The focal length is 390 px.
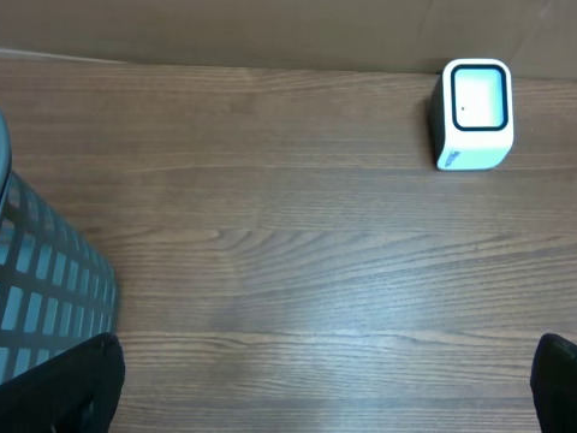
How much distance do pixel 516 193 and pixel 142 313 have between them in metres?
0.499

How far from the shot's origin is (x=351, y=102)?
0.558 m

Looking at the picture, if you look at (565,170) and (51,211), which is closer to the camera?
(51,211)

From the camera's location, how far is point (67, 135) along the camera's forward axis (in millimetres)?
550

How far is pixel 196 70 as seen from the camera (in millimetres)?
584

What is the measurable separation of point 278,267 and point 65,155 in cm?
32.1

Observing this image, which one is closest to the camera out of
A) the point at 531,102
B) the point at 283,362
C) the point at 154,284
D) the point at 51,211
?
the point at 51,211

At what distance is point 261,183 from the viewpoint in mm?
517

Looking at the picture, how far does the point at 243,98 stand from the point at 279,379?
0.377 meters

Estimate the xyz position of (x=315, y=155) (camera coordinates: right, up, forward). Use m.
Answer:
(0.038, 0.082, 0.529)

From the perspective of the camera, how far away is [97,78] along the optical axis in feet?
1.907

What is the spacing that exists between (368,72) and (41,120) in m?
0.463

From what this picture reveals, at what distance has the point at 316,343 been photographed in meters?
0.445

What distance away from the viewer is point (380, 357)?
0.436 m

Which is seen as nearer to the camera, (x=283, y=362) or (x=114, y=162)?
(x=283, y=362)

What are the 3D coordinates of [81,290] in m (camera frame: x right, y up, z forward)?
(-0.183, -0.066, 0.360)

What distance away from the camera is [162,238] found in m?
0.494

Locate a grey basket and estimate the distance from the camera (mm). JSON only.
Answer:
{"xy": [7, 277], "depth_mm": 254}
